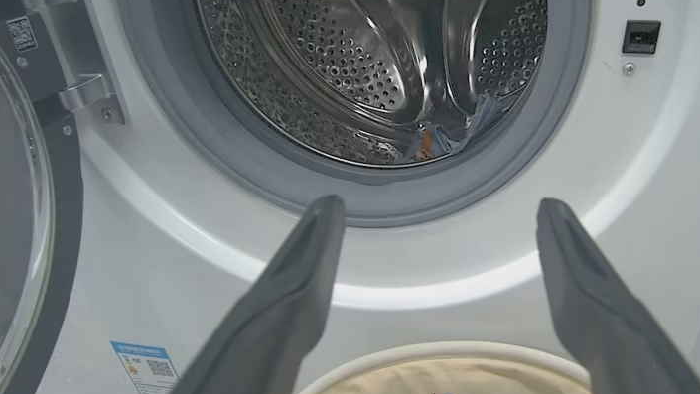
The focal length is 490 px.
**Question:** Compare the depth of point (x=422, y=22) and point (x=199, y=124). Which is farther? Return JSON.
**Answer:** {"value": "point (x=422, y=22)"}

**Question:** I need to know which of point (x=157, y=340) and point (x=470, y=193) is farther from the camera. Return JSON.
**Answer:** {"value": "point (x=157, y=340)"}

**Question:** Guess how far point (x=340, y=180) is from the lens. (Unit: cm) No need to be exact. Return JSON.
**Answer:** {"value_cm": 45}

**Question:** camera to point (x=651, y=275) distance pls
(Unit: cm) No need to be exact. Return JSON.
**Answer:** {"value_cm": 36}

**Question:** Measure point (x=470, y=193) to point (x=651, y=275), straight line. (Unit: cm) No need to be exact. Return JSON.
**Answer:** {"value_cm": 16}

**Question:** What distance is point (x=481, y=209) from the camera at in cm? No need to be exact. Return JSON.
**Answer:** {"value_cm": 40}

